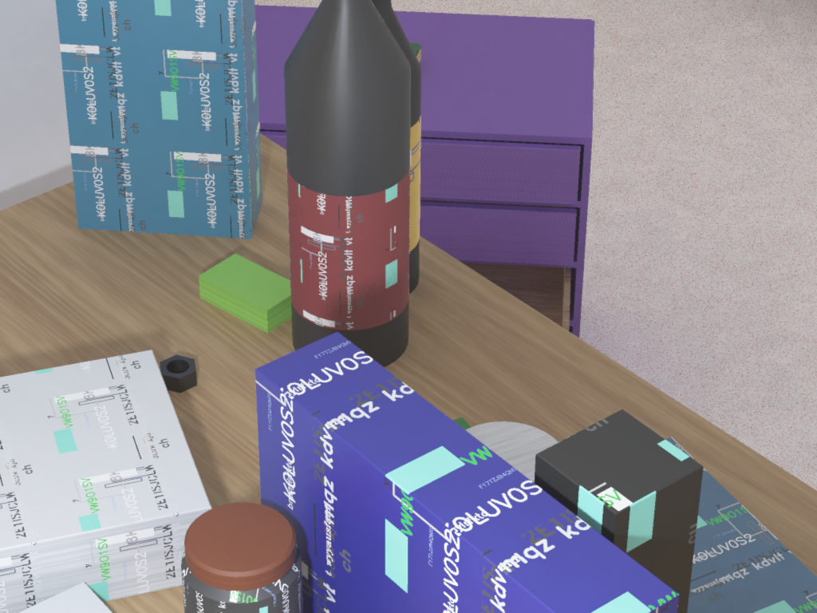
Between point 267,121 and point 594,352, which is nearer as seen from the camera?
point 594,352

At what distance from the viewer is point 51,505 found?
1.358 metres

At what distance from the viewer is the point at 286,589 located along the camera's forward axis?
49.08 inches

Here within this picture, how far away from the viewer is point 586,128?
269.2cm

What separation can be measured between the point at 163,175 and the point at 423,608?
1.969 ft

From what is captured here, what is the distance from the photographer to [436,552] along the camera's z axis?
1.166m

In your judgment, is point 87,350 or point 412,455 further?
point 87,350

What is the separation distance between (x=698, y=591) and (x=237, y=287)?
18.10 inches

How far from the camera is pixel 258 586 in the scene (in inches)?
48.61

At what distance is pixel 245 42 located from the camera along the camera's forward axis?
5.341 ft

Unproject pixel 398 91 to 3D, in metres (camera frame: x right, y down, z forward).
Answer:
(-0.007, -0.147, 1.459)

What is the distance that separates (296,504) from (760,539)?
0.324 metres

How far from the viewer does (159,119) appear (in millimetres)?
1665

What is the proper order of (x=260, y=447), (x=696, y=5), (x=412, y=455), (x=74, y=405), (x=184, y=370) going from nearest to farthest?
1. (x=412, y=455)
2. (x=260, y=447)
3. (x=74, y=405)
4. (x=184, y=370)
5. (x=696, y=5)

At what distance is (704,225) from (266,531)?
7.278 ft

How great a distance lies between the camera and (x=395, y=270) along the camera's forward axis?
1542mm

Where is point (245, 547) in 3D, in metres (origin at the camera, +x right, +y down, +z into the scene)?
(-0.095, 0.141, 1.245)
